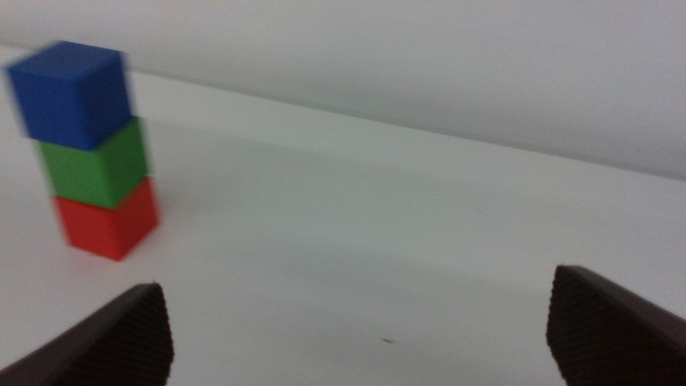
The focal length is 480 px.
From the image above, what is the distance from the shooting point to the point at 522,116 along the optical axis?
0.613m

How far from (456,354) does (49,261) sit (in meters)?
0.306

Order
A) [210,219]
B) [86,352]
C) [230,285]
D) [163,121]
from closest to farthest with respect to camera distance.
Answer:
[86,352], [230,285], [210,219], [163,121]

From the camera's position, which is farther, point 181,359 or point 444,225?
point 444,225

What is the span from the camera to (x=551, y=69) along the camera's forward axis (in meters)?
0.574

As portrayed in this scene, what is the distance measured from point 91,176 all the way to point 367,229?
22.0cm

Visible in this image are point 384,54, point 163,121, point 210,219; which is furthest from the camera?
point 384,54

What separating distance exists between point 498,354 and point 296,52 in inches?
18.09

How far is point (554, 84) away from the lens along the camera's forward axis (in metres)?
0.583

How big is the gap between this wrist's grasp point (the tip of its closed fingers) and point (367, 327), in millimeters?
228

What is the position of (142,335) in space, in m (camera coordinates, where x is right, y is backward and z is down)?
(-0.041, -0.102, 0.029)

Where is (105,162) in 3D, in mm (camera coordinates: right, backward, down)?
(-161, -340, -23)

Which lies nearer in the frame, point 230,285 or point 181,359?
point 181,359

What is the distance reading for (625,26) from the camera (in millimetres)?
529

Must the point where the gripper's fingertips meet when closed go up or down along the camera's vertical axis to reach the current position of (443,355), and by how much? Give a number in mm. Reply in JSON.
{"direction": "down", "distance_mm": 75}

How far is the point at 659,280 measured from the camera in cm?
40.3

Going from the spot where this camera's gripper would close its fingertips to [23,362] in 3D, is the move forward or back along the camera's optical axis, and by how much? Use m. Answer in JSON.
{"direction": "back", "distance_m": 0.040}

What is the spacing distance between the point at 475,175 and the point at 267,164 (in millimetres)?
216

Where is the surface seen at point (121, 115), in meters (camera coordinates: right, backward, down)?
(-0.153, -0.346, -0.057)

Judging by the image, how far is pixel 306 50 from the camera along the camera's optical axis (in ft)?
2.088

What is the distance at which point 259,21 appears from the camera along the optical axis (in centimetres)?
62.9

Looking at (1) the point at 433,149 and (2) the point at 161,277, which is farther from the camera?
(1) the point at 433,149

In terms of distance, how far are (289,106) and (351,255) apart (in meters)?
0.269

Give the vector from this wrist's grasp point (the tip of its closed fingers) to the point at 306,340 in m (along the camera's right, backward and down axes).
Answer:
(-0.028, -0.212, 0.067)

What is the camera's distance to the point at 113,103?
1.102 ft

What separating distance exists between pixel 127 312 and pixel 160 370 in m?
0.023

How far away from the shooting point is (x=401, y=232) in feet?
1.395
